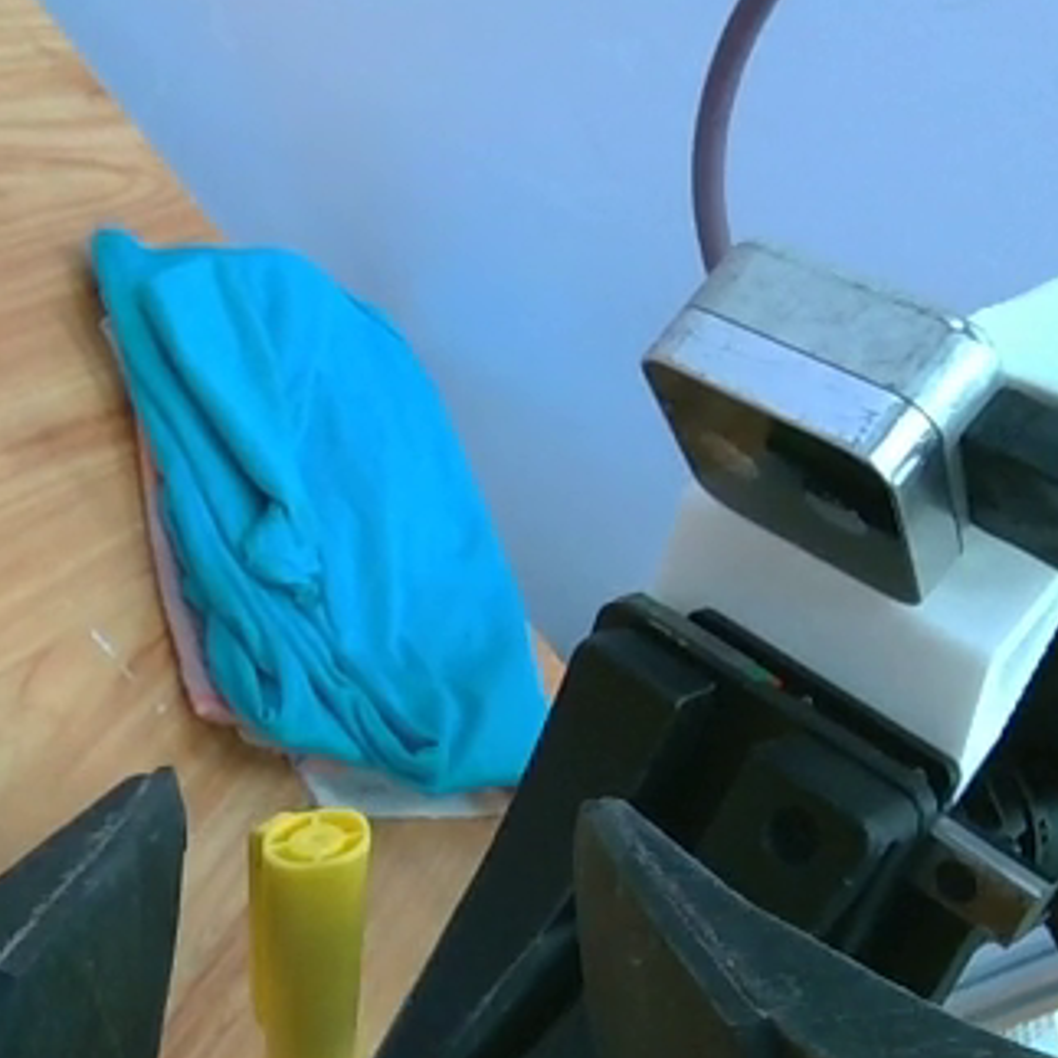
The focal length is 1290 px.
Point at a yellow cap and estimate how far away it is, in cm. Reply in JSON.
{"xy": [306, 853], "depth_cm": 13.4}
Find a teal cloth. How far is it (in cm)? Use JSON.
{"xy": [342, 568], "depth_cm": 56.2}
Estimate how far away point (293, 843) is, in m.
0.136
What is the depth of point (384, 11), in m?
0.689
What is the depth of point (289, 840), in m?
0.136
